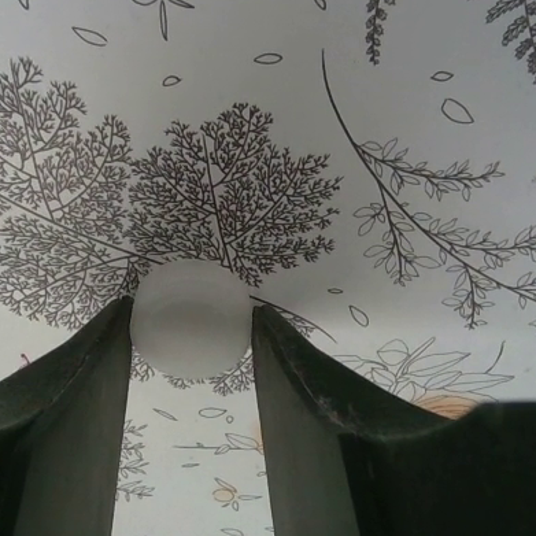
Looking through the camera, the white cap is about fourteen centimetres away.
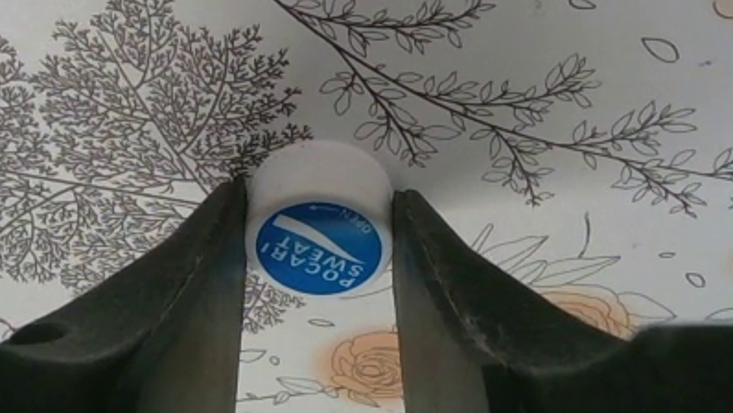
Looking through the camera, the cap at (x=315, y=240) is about fourteen centimetres away.
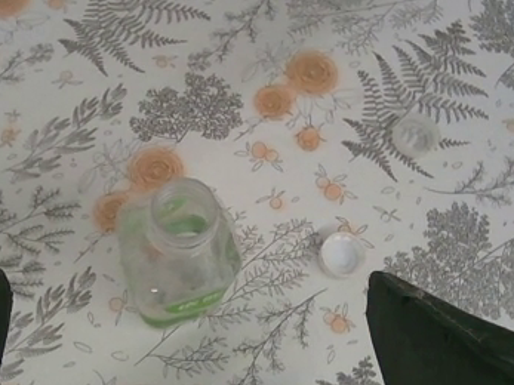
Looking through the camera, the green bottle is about twenty-six centimetres away.
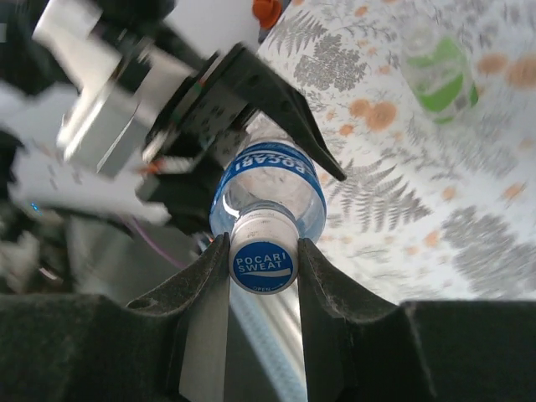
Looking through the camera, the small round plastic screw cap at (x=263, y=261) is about eleven centimetres away.
